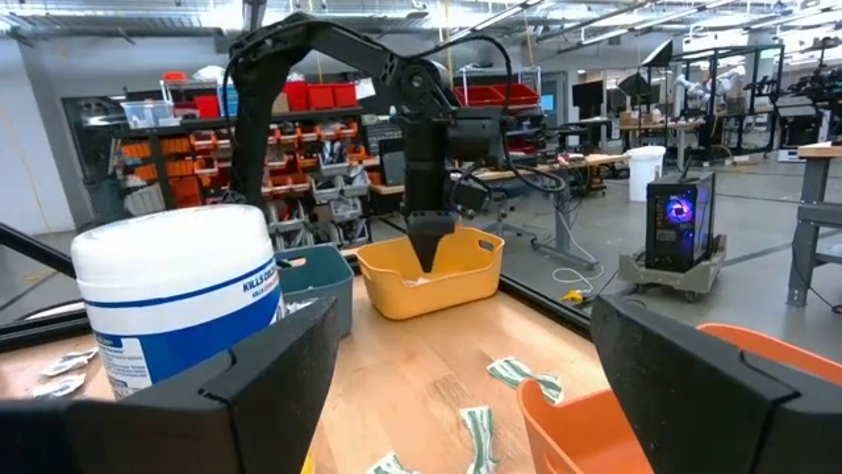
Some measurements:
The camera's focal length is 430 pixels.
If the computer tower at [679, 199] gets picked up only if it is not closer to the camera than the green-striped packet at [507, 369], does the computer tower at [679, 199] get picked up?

Yes.

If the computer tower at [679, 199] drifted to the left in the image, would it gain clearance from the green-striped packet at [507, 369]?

No.

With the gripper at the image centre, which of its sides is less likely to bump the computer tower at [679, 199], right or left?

Left.

